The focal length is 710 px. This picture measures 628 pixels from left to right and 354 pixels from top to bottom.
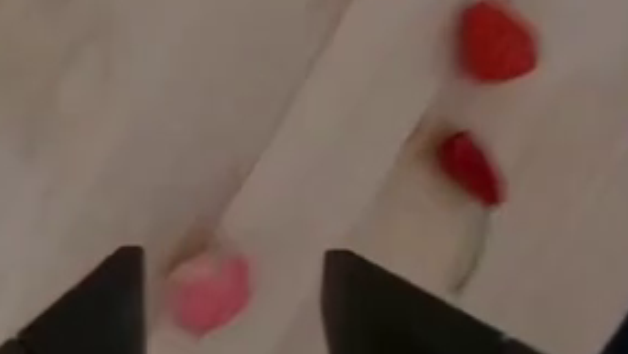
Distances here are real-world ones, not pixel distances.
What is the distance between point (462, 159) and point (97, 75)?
5.00 inches

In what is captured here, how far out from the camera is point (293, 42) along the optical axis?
221 millimetres

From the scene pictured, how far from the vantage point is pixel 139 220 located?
215mm

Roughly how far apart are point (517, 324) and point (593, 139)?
0.261 ft

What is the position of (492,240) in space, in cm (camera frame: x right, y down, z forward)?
(6.6, 2.4, 29.0)

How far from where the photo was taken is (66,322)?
0.07 meters

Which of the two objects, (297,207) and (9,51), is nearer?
(9,51)

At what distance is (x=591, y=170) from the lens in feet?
0.99

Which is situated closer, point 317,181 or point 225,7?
point 225,7

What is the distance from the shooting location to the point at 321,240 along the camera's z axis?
0.823 feet

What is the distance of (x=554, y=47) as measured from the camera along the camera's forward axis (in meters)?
0.27

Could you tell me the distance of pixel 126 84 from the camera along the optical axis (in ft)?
0.65

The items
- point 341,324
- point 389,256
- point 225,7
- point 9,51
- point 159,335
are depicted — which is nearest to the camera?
point 341,324

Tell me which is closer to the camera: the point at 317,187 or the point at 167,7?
the point at 167,7

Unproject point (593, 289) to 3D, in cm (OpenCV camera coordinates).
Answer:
(11.4, 4.7, 32.7)

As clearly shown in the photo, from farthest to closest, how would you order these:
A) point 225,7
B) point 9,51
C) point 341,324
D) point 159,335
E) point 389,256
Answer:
point 389,256 > point 159,335 > point 225,7 > point 9,51 > point 341,324

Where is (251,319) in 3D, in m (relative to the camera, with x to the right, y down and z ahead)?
(-0.022, 0.049, 0.248)

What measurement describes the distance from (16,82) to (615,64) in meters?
0.22

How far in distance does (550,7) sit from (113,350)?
0.23 metres

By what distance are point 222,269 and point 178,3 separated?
0.265ft

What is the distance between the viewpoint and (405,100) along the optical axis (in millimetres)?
248

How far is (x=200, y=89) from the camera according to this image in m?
0.21

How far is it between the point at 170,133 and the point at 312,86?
4.9cm
